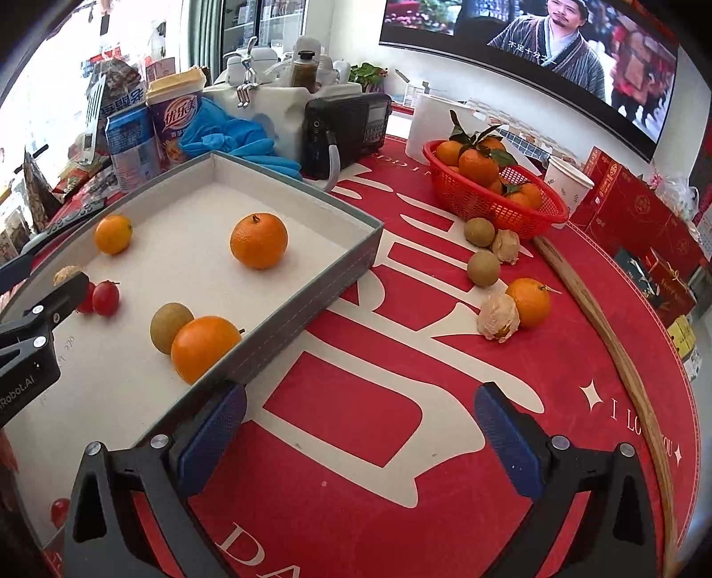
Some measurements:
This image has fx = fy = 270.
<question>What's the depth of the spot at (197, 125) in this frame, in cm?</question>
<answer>23.4 cm</answer>
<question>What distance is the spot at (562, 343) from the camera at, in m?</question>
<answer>0.166 m</answer>
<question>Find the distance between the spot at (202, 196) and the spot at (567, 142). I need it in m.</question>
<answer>1.890 m</answer>
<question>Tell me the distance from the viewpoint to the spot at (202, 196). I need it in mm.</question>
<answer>222 mm</answer>
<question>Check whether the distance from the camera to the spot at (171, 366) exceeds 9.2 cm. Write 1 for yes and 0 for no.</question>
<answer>1</answer>
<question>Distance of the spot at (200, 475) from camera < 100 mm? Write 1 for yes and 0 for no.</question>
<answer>1</answer>
